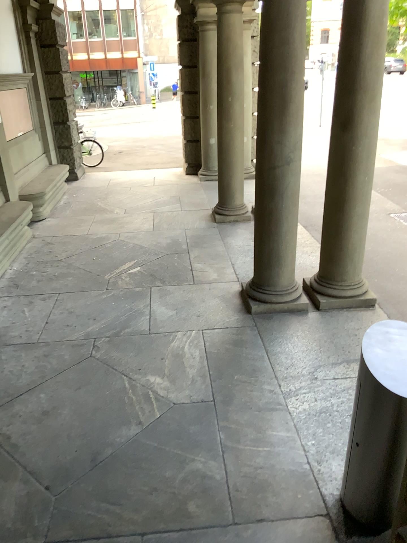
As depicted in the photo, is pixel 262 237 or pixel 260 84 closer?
pixel 260 84

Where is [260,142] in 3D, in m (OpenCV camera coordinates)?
(0.51, -1.08, 3.94)

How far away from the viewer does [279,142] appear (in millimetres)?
3859

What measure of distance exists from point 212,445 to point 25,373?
5.52 ft

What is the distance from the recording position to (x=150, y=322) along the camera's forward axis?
4.36 meters

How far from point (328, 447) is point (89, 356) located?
2.06 m

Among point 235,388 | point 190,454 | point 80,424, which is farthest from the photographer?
point 235,388

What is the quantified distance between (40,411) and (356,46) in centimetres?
372

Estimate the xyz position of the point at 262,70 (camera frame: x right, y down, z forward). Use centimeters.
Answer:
(51, -164, 378)

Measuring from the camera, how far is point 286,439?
2.91 meters

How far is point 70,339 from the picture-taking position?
4.09m

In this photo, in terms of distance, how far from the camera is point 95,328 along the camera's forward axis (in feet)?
14.0

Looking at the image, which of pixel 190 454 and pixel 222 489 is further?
pixel 190 454

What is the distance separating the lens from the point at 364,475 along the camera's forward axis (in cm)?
220

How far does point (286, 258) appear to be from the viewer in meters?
4.37

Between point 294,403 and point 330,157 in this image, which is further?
point 330,157

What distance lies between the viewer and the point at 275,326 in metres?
4.21

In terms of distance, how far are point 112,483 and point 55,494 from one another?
0.32 meters

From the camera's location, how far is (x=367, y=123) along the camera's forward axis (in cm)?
396

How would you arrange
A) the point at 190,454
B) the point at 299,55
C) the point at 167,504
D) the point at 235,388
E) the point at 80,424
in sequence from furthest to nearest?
the point at 299,55 > the point at 235,388 > the point at 80,424 > the point at 190,454 > the point at 167,504

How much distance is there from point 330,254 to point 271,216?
742 millimetres

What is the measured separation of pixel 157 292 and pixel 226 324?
100 centimetres

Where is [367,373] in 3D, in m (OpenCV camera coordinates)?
(0.76, 0.50, 2.09)
